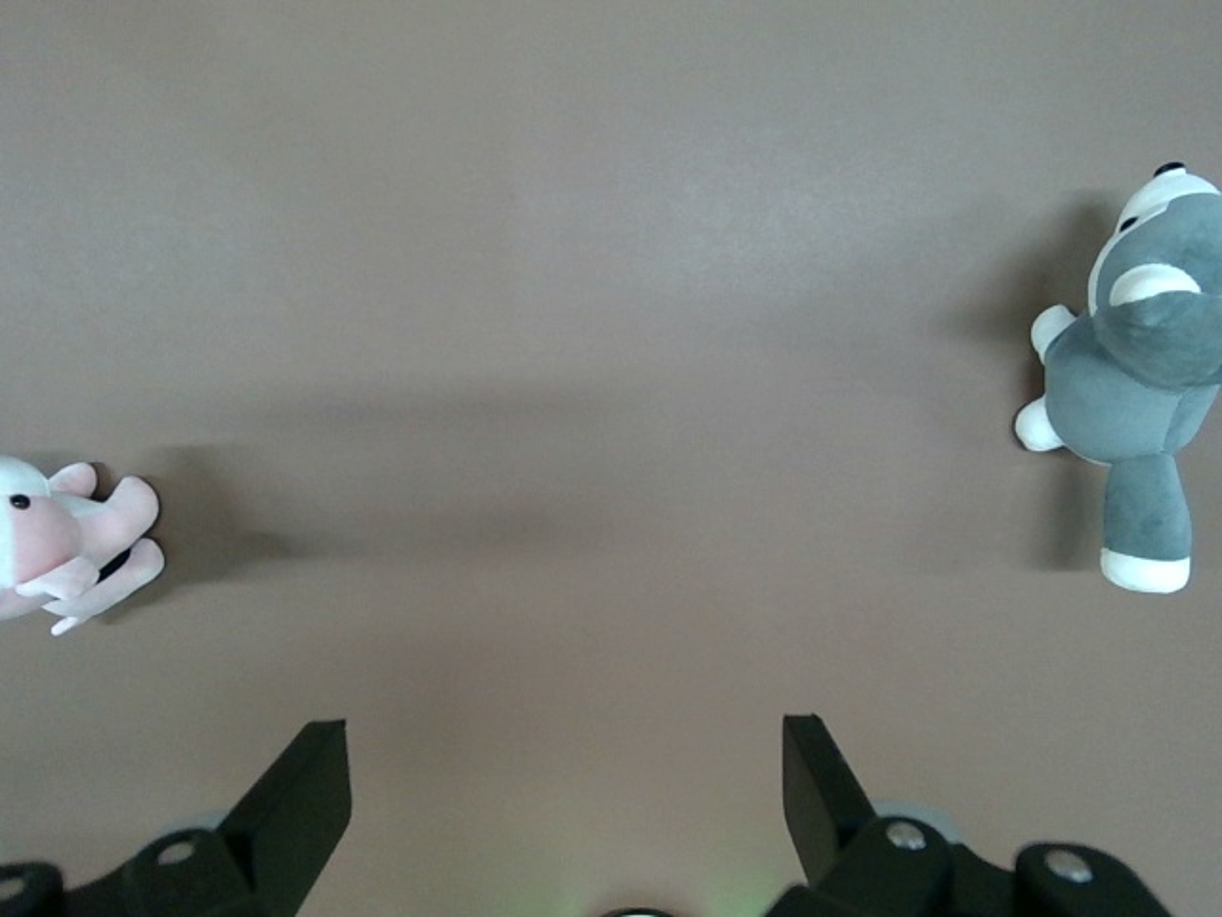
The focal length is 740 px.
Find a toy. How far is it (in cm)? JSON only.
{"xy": [73, 553], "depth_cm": 51.9}
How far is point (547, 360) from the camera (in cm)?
58.7
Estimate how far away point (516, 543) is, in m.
0.620
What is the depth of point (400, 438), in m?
0.604
